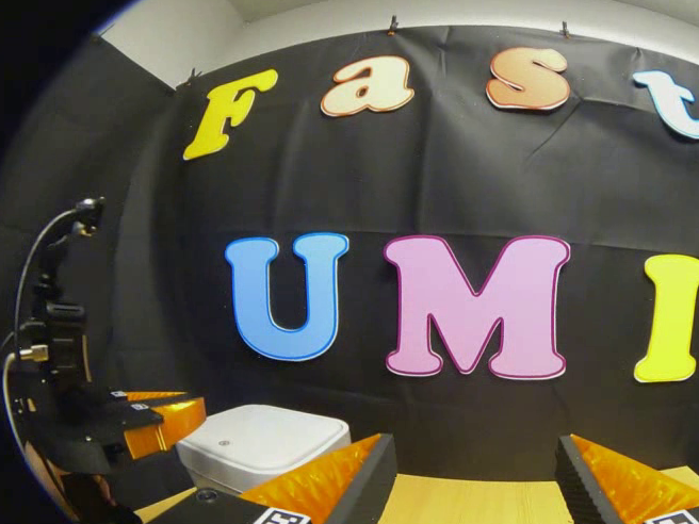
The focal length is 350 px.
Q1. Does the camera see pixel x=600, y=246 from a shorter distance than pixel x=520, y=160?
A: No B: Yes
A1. B

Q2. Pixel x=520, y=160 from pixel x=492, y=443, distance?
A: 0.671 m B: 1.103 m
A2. A

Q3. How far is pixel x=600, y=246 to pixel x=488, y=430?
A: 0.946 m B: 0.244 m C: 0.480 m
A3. C

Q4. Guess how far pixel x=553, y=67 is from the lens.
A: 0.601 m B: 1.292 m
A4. A

